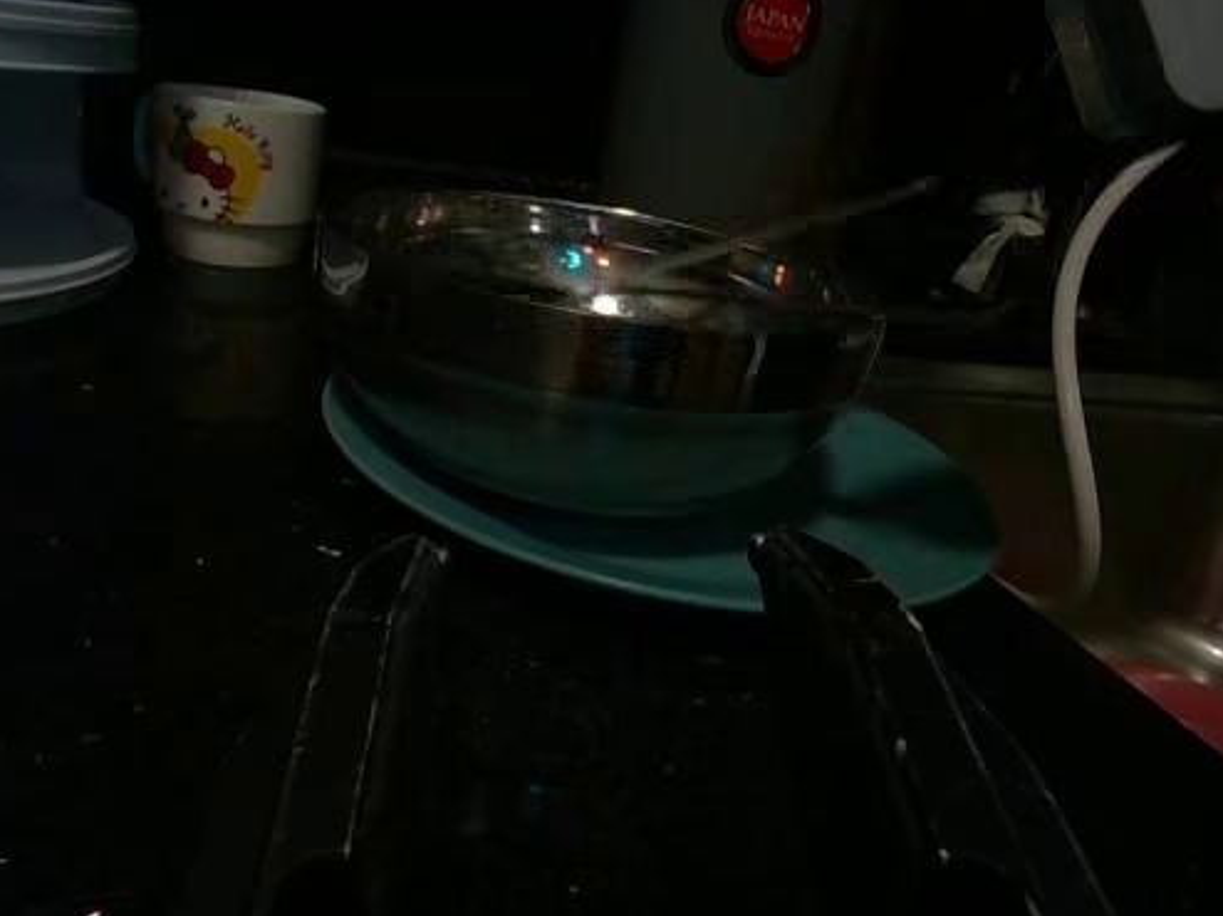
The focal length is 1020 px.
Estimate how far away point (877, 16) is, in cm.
51.9
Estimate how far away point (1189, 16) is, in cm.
18.6
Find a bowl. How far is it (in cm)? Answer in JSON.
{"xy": [506, 332], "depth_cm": 24.9}
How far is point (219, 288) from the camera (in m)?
0.468
